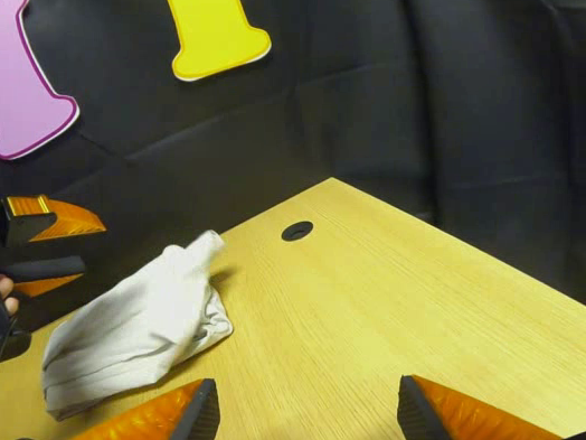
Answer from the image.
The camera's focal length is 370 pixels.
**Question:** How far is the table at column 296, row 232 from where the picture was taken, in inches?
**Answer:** 22.2 in, roughly.

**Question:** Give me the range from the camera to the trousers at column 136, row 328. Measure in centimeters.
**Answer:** The trousers at column 136, row 328 sits about 39.6 cm away.

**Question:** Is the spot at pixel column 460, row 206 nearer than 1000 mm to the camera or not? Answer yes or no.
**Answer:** yes

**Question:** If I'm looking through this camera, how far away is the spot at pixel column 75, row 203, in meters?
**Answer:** 0.506 m, roughly.

